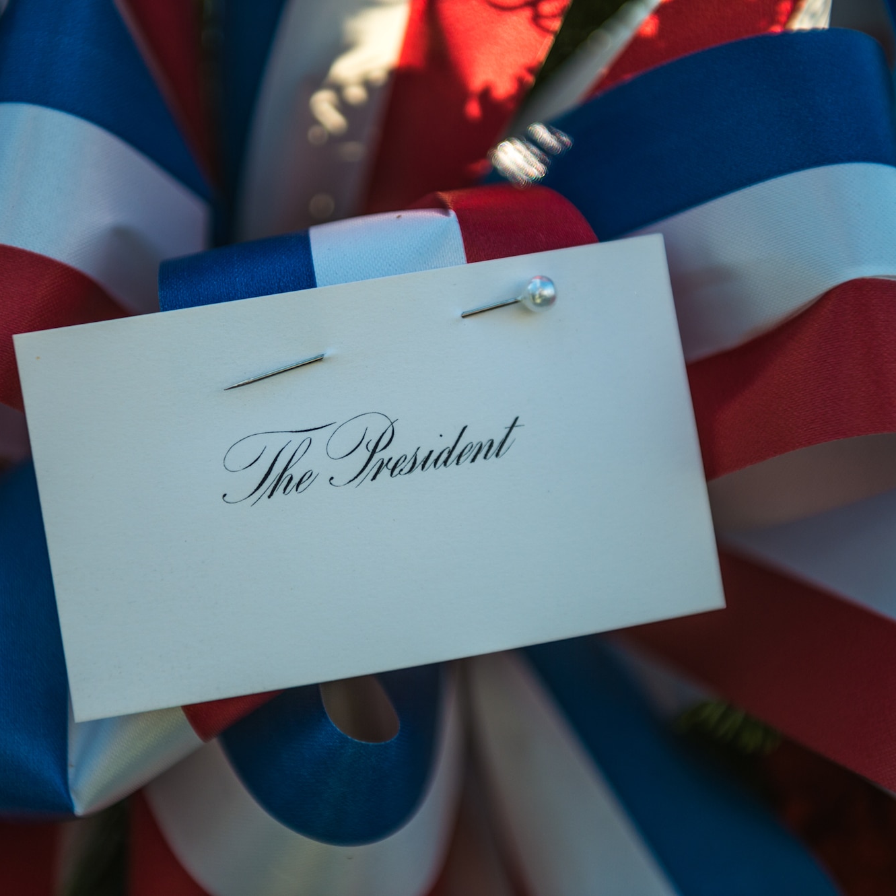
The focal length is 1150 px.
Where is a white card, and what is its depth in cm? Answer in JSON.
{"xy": [328, 510], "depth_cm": 15.6}
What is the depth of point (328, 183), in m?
0.192
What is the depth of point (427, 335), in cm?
15.6
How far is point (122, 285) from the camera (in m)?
0.170
